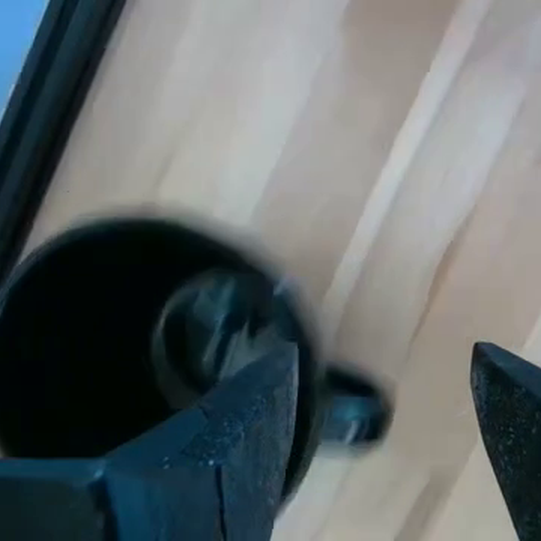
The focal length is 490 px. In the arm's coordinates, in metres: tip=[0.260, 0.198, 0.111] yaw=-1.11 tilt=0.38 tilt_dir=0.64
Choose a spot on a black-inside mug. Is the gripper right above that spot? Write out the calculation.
Black-inside mug: pixel (78, 391)
Going straight down, the gripper lands at: (379, 323)
Gap right in the image ≈ -0.110 m
Gap up in the image ≈ -0.020 m
Image right, in the arm's axes = (cos(yaw), sin(yaw)) = (cos(-1.11), sin(-1.11)) = (0.445, -0.896)
Image up, in the arm's axes = (-sin(yaw), cos(yaw)) = (0.896, 0.445)
Move = gap right × image right + gap up × image up = -0.110 × (0.445, -0.896) + (-0.020) × (0.896, 0.445) = (-0.067, 0.090) m
Target = tip + move = (0.260, 0.198) + (-0.067, 0.090) = (0.193, 0.288) m
Distance to move = √((-0.067)² + 0.090²) = 0.112 m
Lined up (within 0.02 m)? 0.112 ≥ 0.02, so no
